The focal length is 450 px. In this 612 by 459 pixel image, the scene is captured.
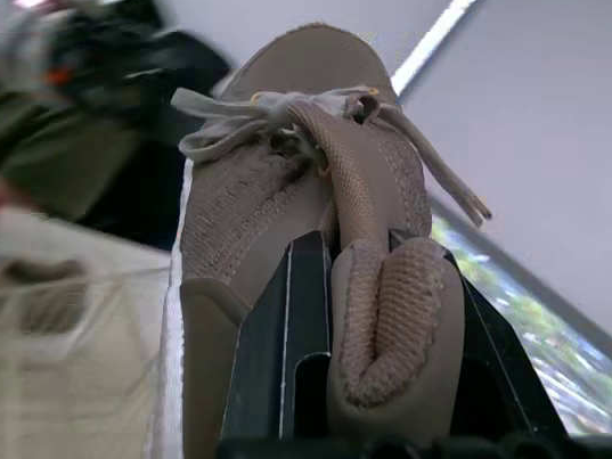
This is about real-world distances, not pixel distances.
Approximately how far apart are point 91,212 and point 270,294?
0.979 m

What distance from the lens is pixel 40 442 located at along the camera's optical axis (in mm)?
402

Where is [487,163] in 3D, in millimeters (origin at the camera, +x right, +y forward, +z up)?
(365, 884, 133)

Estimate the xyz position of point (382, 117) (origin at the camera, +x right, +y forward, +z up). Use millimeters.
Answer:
(23, 132, 33)

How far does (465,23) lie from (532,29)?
140 millimetres

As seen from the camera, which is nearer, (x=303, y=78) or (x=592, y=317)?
(x=303, y=78)

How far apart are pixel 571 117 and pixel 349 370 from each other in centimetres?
91.2

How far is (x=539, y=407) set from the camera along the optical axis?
58 millimetres

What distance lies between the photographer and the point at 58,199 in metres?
0.908

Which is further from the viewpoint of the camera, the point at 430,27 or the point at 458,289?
the point at 430,27

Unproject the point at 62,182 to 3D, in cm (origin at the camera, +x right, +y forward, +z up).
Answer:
(-48.3, 90.2, 9.3)

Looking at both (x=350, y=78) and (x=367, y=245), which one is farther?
(x=350, y=78)

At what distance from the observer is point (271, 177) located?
125 millimetres

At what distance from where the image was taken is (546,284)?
2.614 ft

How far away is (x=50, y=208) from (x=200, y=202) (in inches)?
36.00

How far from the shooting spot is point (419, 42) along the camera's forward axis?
39.36 inches

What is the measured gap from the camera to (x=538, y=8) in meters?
0.849

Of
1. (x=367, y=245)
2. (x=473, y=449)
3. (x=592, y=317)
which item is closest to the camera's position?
(x=473, y=449)

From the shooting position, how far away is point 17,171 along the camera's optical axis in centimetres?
88.9

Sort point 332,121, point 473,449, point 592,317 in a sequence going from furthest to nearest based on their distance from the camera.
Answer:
point 592,317
point 332,121
point 473,449

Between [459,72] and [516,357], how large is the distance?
98.6 cm

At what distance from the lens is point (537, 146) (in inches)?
32.70

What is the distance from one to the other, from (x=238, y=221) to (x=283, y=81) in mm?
64
